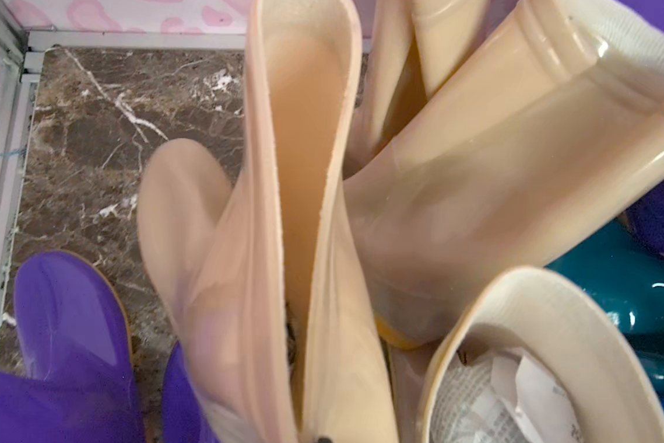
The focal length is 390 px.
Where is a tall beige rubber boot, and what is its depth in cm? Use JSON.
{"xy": [580, 107], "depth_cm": 22.0}
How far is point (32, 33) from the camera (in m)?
0.494
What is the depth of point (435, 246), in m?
0.288
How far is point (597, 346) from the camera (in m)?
0.170
